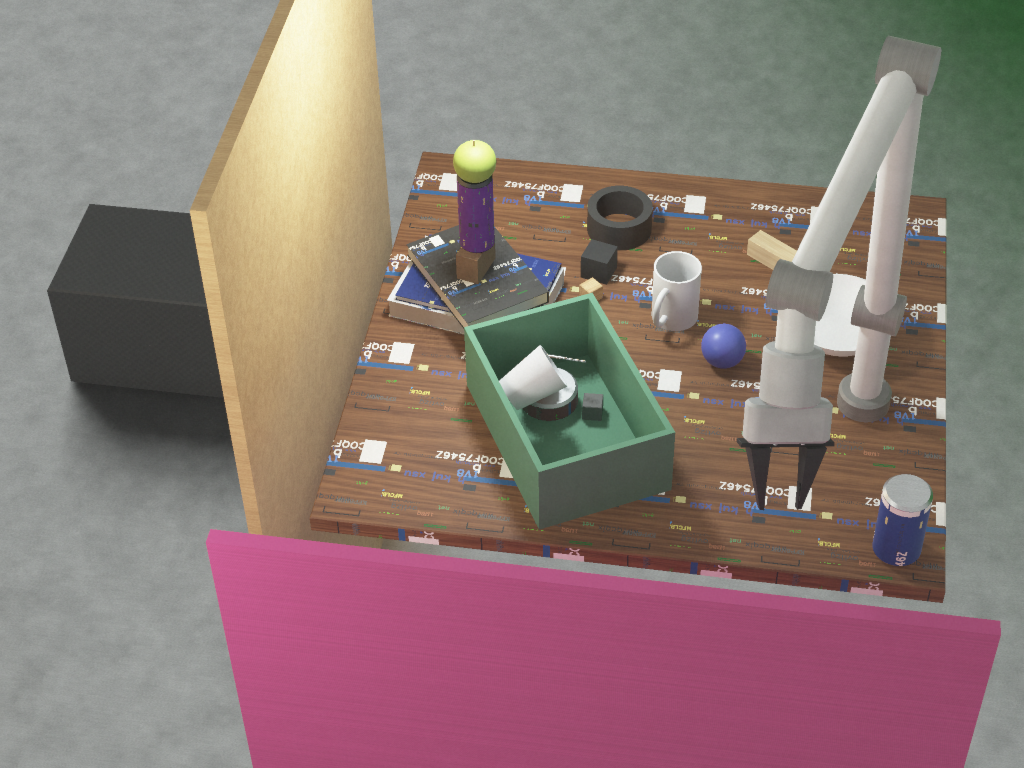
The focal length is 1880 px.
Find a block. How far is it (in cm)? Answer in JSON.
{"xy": [591, 288], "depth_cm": 290.8}
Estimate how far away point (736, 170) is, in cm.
433.8
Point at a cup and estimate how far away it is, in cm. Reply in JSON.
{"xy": [532, 379], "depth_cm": 263.7}
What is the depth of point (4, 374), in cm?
391.5
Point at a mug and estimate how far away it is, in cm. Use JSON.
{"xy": [676, 291], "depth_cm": 281.9}
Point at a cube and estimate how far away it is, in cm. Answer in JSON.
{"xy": [592, 407], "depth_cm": 272.7}
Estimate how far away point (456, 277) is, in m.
2.872
